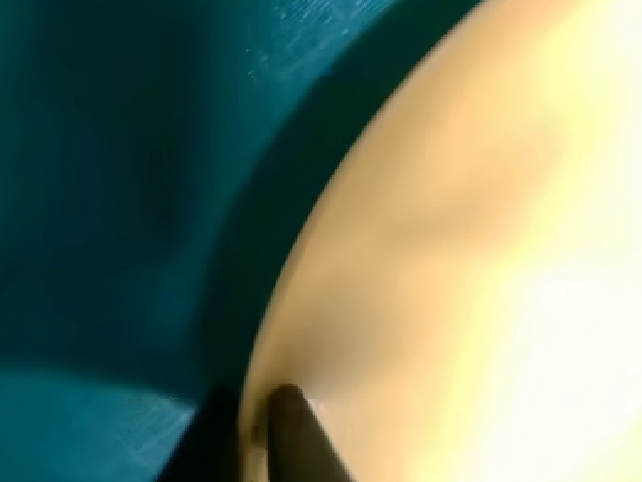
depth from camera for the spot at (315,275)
3.8 in
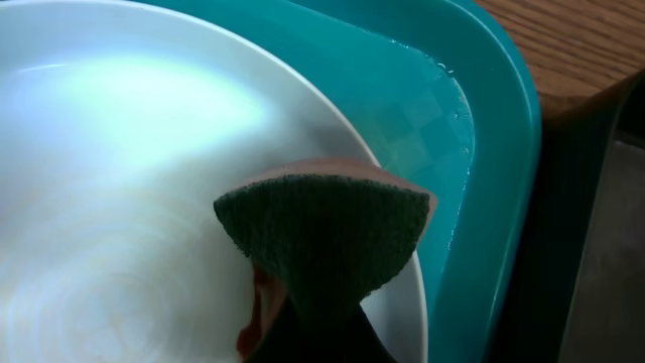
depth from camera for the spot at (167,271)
4.2 in
